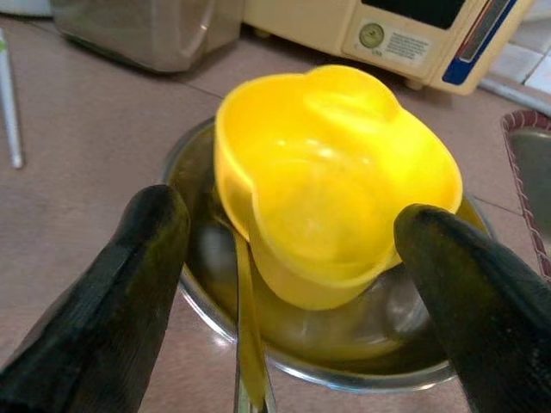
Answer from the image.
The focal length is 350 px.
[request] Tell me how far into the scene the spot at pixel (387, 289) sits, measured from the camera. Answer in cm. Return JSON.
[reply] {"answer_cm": 16.6}
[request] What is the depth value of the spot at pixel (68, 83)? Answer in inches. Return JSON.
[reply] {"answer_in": 9.1}
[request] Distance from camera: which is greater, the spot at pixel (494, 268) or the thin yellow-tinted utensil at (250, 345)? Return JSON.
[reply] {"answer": "thin yellow-tinted utensil at (250, 345)"}
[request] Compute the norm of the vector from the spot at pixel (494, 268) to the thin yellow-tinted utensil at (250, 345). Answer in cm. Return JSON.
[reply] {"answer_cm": 6.4}
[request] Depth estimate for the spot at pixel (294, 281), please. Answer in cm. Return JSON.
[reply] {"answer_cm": 12.2}
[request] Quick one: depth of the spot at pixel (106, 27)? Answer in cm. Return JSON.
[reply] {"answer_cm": 23.1}
